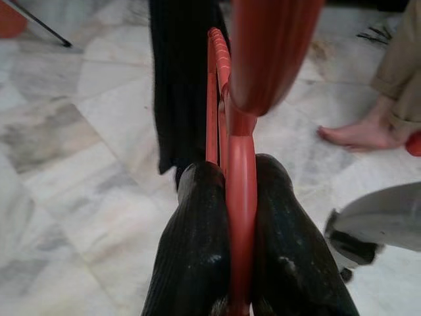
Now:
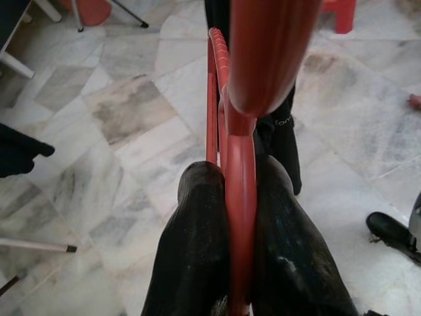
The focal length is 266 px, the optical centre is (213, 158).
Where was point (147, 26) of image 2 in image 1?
[69, 45]
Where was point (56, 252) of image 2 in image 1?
out of view
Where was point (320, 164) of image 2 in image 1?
hidden
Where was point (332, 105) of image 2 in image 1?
[256, 133]
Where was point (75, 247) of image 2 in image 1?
out of view
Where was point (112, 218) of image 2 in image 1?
[16, 261]
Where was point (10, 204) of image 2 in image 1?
out of view
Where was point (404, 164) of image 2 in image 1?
[317, 188]
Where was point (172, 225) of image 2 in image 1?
on the gripper
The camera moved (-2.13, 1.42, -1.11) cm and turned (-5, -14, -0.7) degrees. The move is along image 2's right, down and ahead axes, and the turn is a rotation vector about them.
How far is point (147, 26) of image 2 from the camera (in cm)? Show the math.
In image 1: (69, 45)
Lens distortion: small
With the camera's turn undone = (69, 45) rotated by (5, 14, 0.7) degrees = (142, 27)
Parallax in x = 142 - 147 = -5 px, too small to triangulate
Depth ≈ 126.3 cm
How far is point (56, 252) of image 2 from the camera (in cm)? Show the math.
In image 1: out of view, so can't triangulate
Depth ≈ 96.2 cm
